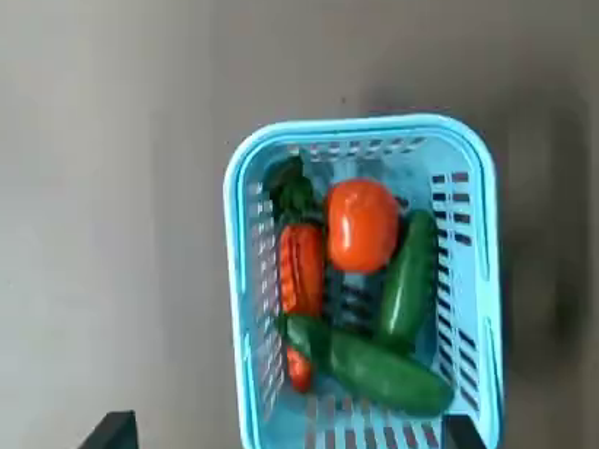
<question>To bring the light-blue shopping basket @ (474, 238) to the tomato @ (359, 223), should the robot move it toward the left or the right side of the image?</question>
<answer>Left.</answer>
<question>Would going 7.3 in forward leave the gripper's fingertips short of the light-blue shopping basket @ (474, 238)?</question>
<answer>Yes.</answer>
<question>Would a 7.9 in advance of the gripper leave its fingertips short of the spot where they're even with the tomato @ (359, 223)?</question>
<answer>Yes.</answer>
